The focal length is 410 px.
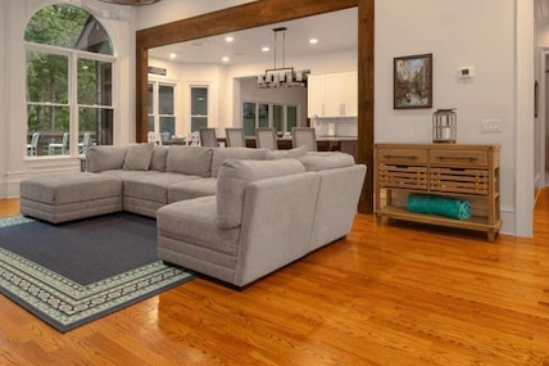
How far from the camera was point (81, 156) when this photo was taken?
272 inches

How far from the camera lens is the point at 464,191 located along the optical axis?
410 centimetres

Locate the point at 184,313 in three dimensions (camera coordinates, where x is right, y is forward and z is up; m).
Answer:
(-0.51, 2.29, -0.72)

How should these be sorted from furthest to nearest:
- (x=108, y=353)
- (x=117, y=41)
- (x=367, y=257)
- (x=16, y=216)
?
(x=117, y=41)
(x=16, y=216)
(x=367, y=257)
(x=108, y=353)

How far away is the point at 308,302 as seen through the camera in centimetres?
253

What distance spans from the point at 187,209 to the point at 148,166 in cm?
282

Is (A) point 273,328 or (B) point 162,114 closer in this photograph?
(A) point 273,328

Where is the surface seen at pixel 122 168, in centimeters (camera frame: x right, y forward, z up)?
(-211, 549, 20)

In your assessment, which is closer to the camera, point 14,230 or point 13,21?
point 14,230

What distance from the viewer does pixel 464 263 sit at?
340 centimetres

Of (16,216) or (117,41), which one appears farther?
(117,41)

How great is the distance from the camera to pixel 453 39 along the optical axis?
173 inches

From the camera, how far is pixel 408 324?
2.31 meters

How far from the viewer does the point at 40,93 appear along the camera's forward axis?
6.31 m

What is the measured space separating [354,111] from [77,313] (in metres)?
8.40

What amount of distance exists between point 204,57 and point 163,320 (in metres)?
9.49

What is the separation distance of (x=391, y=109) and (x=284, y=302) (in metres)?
3.04

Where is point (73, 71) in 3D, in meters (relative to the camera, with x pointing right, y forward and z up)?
(-3.49, 6.71, 1.94)

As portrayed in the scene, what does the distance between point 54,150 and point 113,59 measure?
1.98 metres

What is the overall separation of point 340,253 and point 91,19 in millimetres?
6234

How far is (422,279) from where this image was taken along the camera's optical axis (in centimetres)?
302

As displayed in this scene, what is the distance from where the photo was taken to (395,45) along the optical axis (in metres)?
4.71

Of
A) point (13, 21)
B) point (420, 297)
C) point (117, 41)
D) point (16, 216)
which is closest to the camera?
point (420, 297)
